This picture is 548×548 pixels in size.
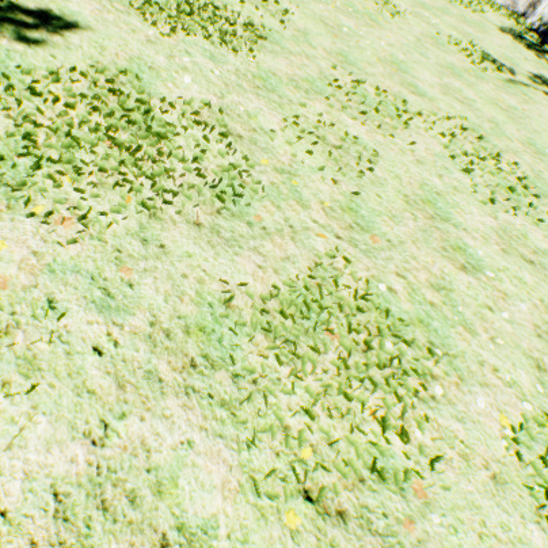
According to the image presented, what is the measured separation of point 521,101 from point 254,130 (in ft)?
26.1

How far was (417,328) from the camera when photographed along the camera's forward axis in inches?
169

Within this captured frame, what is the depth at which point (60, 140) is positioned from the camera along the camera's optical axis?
3.56m

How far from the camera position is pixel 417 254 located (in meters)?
4.97

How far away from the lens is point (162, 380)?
9.55ft

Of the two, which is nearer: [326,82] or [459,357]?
[459,357]

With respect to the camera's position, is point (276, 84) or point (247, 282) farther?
point (276, 84)

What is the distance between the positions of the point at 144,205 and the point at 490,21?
15411mm

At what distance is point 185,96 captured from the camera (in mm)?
4569

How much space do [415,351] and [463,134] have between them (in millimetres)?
4917

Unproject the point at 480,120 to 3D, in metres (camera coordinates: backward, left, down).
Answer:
(-8.26, -3.78, -2.91)

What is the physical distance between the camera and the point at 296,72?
627cm

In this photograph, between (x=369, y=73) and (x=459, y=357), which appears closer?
(x=459, y=357)

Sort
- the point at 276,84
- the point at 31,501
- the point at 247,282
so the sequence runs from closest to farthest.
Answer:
the point at 31,501
the point at 247,282
the point at 276,84

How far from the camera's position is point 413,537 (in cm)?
319

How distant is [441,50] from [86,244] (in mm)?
9917

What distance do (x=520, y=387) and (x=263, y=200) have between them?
2910 mm

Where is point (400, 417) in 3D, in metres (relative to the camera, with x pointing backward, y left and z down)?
(-3.62, -0.92, 1.04)

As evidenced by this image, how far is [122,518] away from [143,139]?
10.2 feet

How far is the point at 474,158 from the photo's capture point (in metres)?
7.11

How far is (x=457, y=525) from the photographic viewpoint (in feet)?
11.1

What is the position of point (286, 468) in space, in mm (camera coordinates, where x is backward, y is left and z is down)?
(-3019, -56, 1211)

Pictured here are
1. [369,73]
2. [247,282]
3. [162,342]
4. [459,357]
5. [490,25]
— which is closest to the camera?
[162,342]
